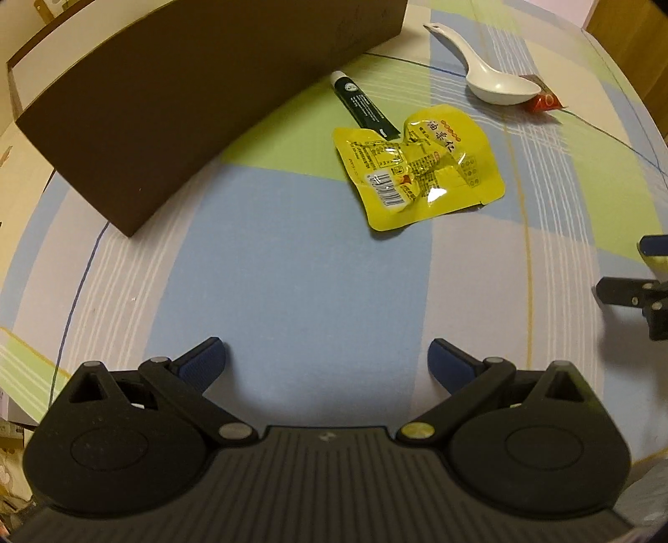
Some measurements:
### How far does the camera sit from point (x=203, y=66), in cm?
That's 13.7 cm.

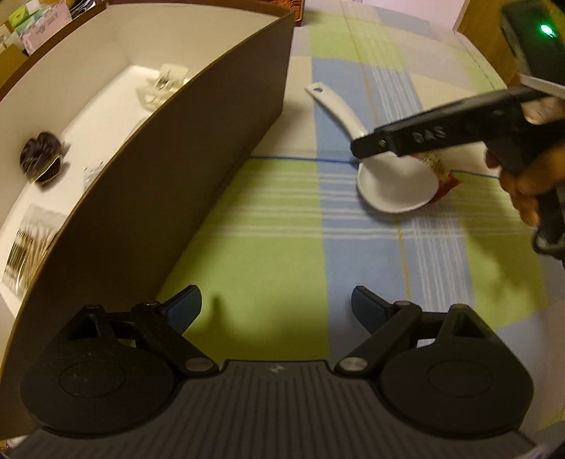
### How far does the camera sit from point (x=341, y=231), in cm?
That's 20.9 cm.

